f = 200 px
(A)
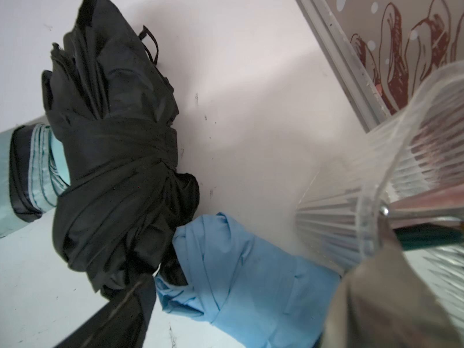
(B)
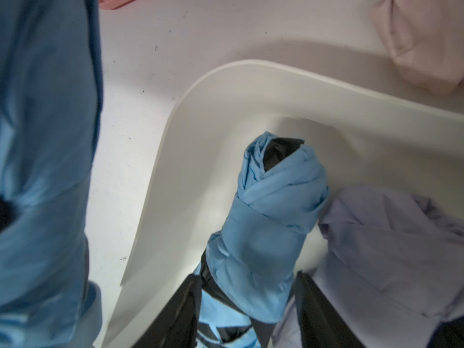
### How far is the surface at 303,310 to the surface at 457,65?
0.165 m

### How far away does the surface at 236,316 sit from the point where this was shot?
0.111 m

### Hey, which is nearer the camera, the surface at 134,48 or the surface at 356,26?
the surface at 356,26

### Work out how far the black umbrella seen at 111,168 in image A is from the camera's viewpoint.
0.119 m

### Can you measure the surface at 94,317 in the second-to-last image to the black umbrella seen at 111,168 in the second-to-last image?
0.071 m

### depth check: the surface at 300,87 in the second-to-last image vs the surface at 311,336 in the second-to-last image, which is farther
the surface at 300,87 in the second-to-last image

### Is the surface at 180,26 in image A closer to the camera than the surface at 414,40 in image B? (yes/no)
no

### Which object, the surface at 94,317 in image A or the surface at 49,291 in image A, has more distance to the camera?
the surface at 49,291 in image A

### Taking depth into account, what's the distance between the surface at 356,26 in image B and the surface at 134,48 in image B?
0.224 m

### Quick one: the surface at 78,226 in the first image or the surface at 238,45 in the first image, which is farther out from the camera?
the surface at 238,45 in the first image

